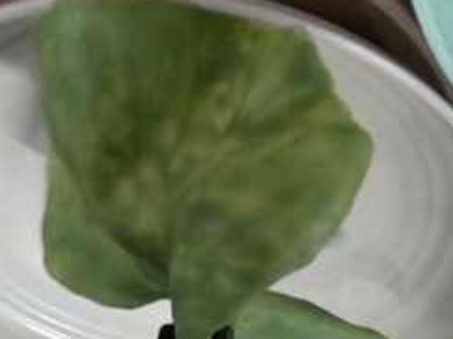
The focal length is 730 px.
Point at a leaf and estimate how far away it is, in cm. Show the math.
Pixel: (211, 153)
Endpoints: (200, 8), (213, 331)
Size in the image = √((213 − 200)² + (331 − 8)²) = 323 px
True size ≈ 7.0 cm
Distance from the camera = focal length × true size ÷ size in the image = 730 × 7.0 ÷ 323 = 15.8 cm
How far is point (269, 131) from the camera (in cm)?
15.8
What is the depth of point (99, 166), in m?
0.16
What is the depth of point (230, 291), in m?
0.15
